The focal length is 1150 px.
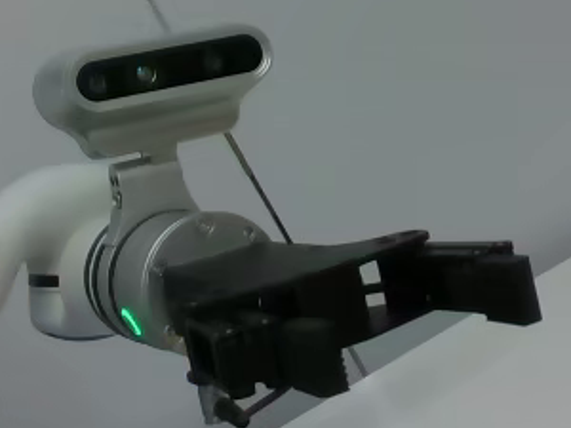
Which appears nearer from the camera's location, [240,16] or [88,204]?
[88,204]

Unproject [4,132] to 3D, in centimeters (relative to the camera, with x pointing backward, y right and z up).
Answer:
(-79.5, -19.4, 5.7)

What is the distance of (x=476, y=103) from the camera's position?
842 millimetres

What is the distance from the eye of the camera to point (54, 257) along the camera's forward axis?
0.538 meters

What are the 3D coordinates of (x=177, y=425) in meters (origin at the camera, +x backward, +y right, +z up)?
(-0.843, -0.077, -0.152)

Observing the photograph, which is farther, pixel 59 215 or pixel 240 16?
pixel 240 16

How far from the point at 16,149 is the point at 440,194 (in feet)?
1.010

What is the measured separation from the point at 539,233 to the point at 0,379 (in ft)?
1.328

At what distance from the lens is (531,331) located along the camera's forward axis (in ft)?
2.519

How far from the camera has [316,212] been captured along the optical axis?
0.843 meters

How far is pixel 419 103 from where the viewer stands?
83.7 cm

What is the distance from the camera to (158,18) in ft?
2.603

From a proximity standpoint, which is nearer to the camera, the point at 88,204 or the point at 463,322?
the point at 88,204

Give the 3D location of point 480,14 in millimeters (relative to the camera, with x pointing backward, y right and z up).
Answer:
(-827, 141, 145)

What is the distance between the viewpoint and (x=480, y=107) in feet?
2.766

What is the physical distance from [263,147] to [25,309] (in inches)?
7.92

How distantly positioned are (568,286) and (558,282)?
0.049ft

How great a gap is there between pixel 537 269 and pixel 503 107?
126 millimetres

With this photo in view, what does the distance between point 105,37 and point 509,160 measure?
30.8cm

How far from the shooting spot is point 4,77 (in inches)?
31.01

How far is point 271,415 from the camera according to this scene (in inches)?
34.06
